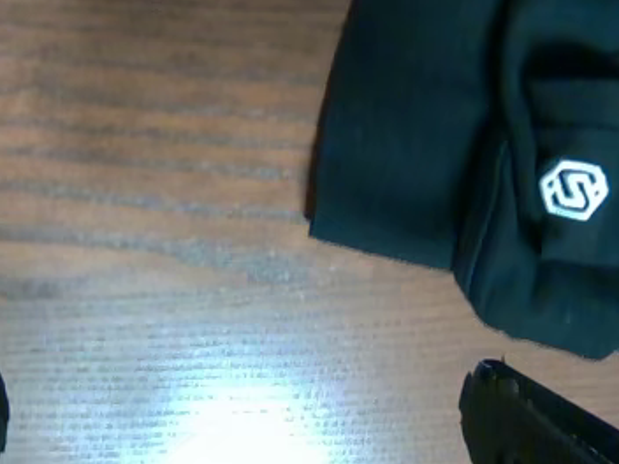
Suppose the white logo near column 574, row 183 moved straight down the image without any sideways drift. Would it end up in the left half of the frame? -> no
To grab the white logo, should the gripper head left or right in the camera's view? -> right
Hit the black garment near column 570, row 34 from its left side, as seen in the image: would it move toward the picture's middle? -> no
